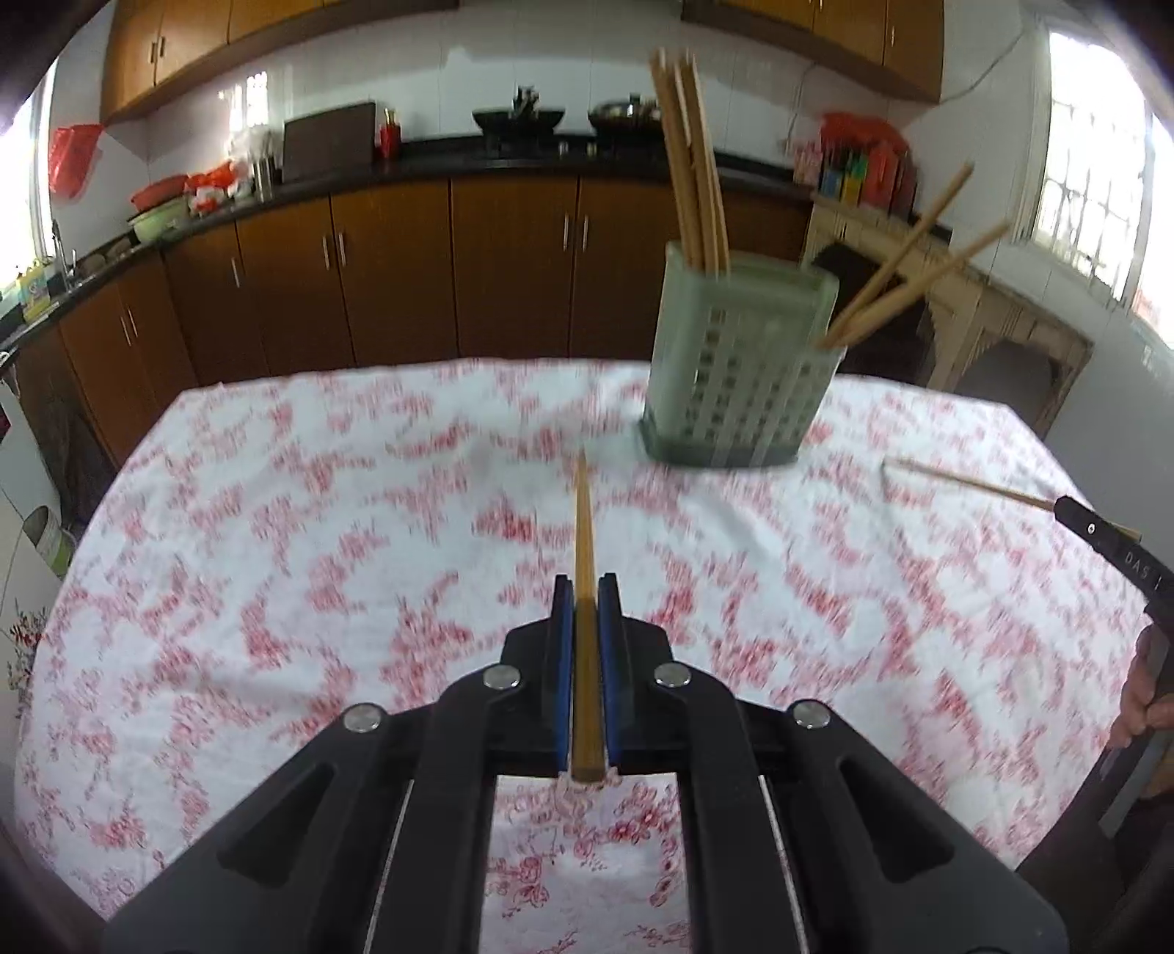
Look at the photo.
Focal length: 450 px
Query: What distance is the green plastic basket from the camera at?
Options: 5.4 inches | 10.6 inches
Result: 10.6 inches
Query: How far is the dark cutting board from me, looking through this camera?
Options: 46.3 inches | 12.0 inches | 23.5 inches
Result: 46.3 inches
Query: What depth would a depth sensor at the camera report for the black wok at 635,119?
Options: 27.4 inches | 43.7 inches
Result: 43.7 inches
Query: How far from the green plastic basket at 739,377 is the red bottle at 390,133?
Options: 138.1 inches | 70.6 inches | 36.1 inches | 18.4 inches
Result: 70.6 inches
